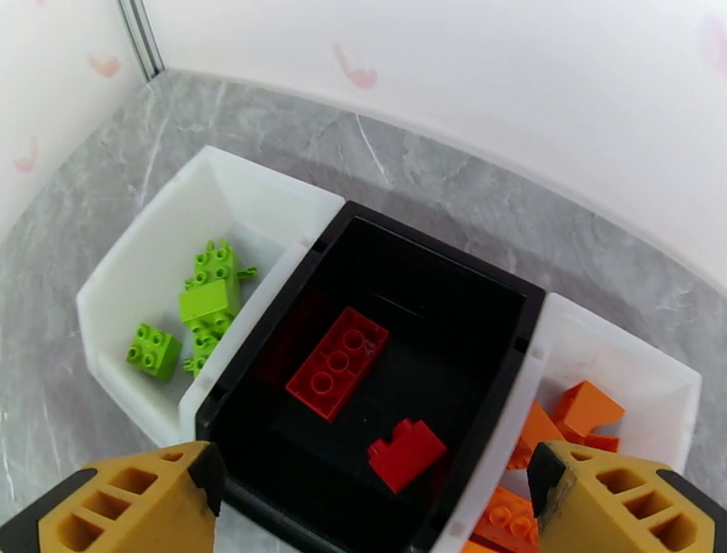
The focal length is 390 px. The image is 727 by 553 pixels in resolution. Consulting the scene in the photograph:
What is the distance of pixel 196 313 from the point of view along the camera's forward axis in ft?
0.663

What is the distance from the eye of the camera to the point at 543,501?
7.9 centimetres

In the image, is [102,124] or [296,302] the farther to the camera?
[102,124]

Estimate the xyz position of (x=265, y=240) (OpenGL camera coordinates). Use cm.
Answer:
(-8.1, 2.8, -28.0)

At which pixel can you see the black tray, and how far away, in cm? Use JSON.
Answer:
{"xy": [445, 336], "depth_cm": 25.0}

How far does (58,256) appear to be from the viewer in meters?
0.297

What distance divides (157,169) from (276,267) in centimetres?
26.2

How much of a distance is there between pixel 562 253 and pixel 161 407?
0.316m

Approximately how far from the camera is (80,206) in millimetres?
329

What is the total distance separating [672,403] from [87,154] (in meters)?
0.652

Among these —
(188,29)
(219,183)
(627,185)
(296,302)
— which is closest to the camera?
(296,302)

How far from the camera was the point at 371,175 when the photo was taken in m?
0.327

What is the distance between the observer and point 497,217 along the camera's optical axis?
0.995 feet

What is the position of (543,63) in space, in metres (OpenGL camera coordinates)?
(0.140, 0.177, -0.252)

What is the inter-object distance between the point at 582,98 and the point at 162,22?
582 millimetres

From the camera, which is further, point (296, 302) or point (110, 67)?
point (110, 67)

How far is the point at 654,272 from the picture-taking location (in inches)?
10.86

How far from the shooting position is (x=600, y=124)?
0.263 meters
